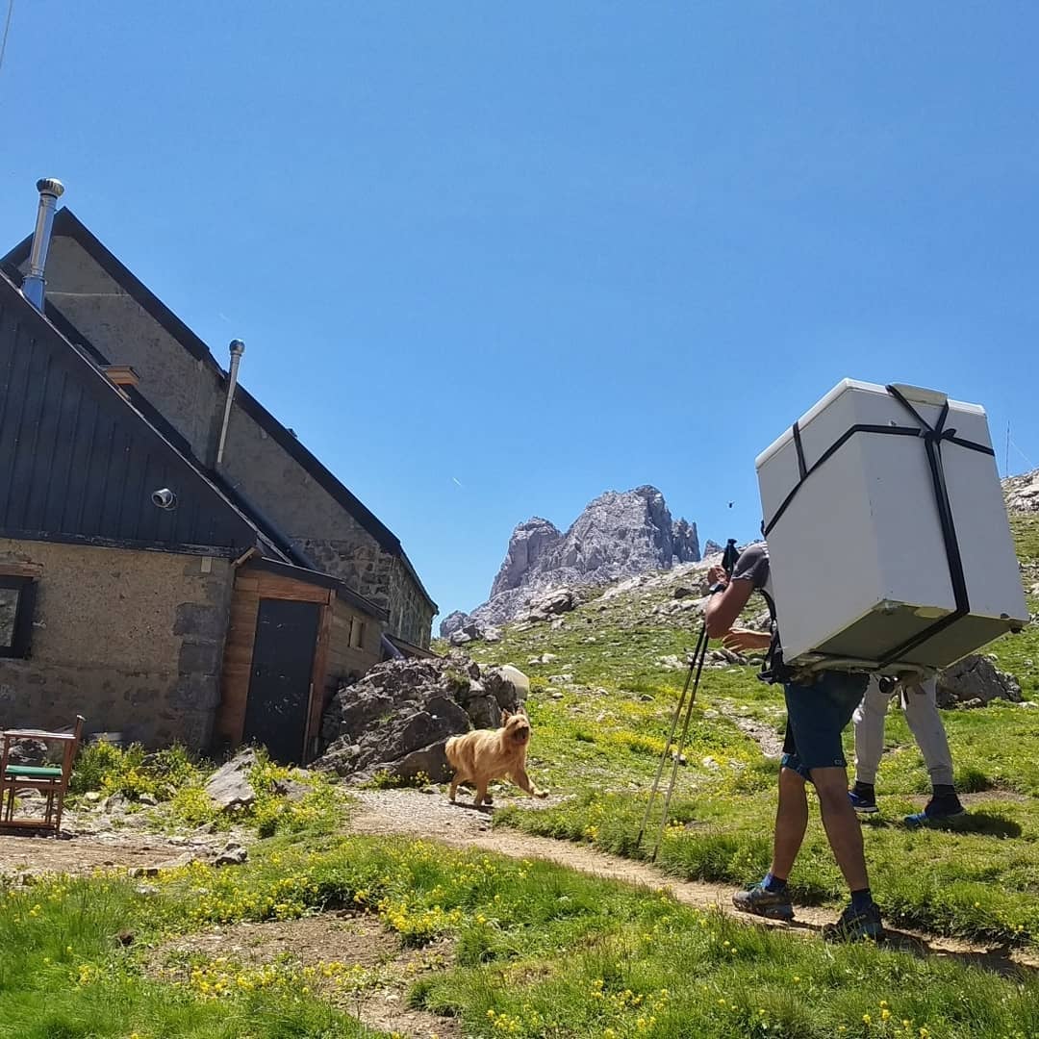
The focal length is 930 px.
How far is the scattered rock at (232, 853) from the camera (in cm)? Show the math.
Edges: (212, 858), (248, 855)
Real size ≈ 28.7 cm
Size in pixels = √((248 − 212)² + (858 − 855)²) = 36 px
Distance from the camera = focal length × real size ÷ size in pixels = 930 × 28.7 ÷ 36 = 741.4 cm
